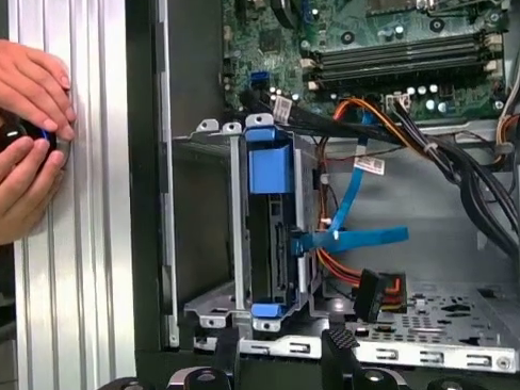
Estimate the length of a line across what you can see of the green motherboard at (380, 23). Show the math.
True size ≈ 25.2 cm
Edges: (224, 23), (505, 23)
Size in pixels = 505 - 224 = 281 px
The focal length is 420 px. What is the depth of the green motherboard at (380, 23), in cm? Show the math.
Distance from the camera = focal length · true size / size in pixels = 420 · 25.2 / 281 = 37.7 cm
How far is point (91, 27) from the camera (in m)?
0.49
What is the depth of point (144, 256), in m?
0.26
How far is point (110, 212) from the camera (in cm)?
48.1
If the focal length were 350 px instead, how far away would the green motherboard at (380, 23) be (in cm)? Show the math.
Distance from the camera = focal length · true size / size in pixels = 350 · 25.2 / 281 = 31.4 cm
